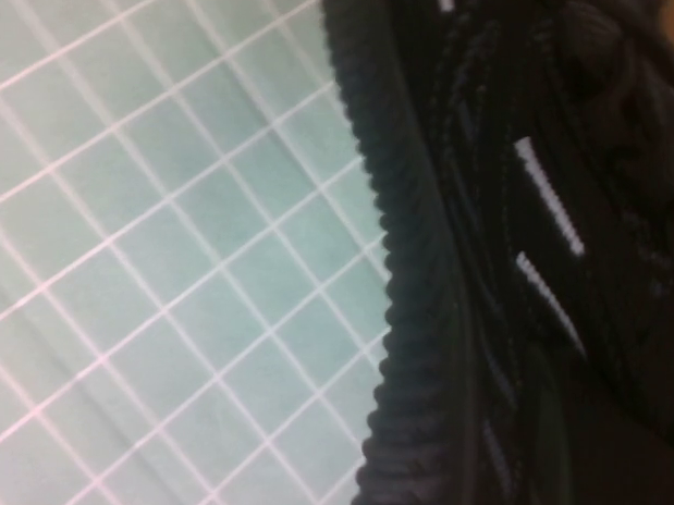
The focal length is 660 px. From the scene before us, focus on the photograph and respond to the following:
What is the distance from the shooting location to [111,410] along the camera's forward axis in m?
0.358

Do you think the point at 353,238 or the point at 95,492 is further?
the point at 353,238

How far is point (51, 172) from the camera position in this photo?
36.0 cm

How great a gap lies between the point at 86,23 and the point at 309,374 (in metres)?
0.239

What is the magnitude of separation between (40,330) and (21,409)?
0.042 m

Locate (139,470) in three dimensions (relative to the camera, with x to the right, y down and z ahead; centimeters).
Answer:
(-10.8, 11.9, 36.1)

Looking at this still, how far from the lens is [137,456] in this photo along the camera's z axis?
361mm

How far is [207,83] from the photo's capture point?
0.395 metres

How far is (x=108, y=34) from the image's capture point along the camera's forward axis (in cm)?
37.8

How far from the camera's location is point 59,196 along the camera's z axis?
360 millimetres

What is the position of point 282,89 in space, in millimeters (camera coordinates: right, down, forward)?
(-34, -101, 411)

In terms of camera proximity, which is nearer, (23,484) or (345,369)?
(23,484)

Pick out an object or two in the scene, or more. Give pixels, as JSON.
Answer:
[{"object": "ribbed sole", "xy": [407, 315]}]

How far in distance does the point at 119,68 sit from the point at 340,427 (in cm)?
24.7

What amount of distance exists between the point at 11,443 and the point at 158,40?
0.771 feet

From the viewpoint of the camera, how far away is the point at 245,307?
15.36 inches

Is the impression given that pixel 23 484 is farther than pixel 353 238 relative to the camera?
No

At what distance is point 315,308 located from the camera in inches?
15.95
